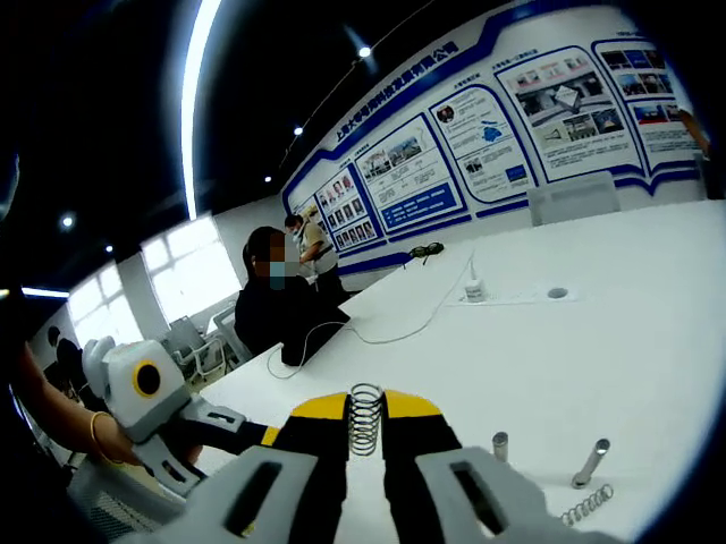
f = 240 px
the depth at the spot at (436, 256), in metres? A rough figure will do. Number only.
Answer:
0.97
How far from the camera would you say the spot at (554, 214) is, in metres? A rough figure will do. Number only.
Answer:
0.72
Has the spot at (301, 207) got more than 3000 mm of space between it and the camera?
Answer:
yep
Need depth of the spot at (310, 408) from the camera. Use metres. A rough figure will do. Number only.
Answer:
0.08
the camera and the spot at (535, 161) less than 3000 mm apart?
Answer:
yep
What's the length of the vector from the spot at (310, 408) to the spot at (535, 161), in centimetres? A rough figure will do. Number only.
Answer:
215
